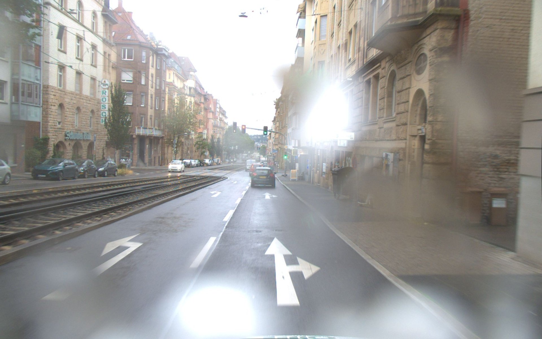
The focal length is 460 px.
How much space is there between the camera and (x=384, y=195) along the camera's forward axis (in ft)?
55.9

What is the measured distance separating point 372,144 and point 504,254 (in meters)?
11.4

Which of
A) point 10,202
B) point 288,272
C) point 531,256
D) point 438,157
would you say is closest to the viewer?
point 288,272

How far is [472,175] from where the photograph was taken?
39.7 ft

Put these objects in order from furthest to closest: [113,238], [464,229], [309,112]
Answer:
1. [309,112]
2. [464,229]
3. [113,238]

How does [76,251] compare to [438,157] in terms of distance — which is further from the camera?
[438,157]

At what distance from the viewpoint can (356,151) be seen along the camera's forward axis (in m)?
19.4

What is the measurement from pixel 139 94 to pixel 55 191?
53.0m

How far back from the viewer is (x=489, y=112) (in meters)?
12.1

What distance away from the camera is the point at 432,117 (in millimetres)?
12194

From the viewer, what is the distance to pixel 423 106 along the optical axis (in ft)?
45.4

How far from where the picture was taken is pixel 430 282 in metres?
6.00

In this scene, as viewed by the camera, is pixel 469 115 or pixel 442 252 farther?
pixel 469 115

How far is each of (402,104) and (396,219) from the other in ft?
13.7

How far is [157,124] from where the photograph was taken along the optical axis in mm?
77253

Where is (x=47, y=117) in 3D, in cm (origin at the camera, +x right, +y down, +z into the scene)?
(-1946, -400, 3898)

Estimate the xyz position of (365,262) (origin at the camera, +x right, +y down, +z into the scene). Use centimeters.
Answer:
(144, 147, 732)

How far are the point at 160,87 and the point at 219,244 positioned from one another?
235ft

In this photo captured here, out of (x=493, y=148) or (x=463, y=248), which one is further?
(x=493, y=148)

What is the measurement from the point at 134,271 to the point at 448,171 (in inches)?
343

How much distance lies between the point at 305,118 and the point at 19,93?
26.7m

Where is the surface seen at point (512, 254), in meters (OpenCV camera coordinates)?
(3.98, 1.41, 7.64)

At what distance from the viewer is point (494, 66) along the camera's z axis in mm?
11974
